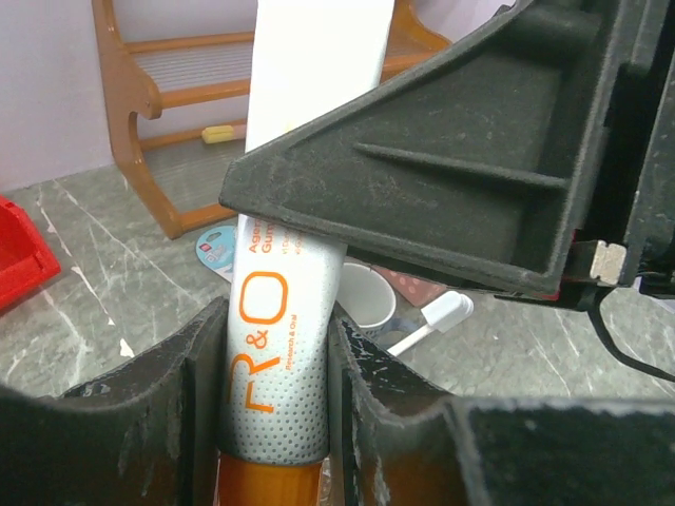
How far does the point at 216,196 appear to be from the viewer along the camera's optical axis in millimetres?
598

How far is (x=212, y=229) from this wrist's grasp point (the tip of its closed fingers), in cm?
42.7

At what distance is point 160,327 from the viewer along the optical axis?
1.443 feet

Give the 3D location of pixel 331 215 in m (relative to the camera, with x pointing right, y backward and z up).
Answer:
(-0.002, -0.114, 0.009)

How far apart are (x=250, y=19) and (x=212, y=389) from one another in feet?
2.06

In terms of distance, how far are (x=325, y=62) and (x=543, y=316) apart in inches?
21.34

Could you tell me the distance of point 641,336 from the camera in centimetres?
59.6

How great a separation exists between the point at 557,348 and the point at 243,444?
1.678ft

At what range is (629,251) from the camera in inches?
4.19

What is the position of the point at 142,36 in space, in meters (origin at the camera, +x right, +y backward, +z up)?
(-0.235, -0.529, 0.262)

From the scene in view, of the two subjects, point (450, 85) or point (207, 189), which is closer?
point (450, 85)

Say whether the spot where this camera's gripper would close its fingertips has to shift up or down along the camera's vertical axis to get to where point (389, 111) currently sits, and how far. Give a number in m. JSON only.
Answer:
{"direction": "up", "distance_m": 0.053}

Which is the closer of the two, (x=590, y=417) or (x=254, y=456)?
(x=590, y=417)

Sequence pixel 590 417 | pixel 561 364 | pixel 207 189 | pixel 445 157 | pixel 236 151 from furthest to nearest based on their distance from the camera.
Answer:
1. pixel 236 151
2. pixel 207 189
3. pixel 561 364
4. pixel 445 157
5. pixel 590 417

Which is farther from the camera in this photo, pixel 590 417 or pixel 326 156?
pixel 326 156

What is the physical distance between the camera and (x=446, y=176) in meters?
0.11

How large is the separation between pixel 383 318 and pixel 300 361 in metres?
0.27

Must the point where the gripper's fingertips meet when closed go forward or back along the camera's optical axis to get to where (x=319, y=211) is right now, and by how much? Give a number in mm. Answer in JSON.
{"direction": "back", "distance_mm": 35}

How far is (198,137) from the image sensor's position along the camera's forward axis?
0.67 metres

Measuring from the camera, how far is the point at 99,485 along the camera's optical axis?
53 mm

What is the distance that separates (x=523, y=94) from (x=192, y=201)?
52.1 cm

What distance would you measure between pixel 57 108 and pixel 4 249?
180 mm

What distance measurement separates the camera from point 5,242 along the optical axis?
44.6 cm

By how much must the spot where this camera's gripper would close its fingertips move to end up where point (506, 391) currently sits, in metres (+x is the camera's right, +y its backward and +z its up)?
(0.193, -0.336, -0.125)

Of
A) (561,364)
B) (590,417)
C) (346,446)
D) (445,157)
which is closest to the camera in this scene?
(590,417)

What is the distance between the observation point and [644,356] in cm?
57.1

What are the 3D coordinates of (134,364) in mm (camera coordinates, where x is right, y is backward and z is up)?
(-41, -88, -22)
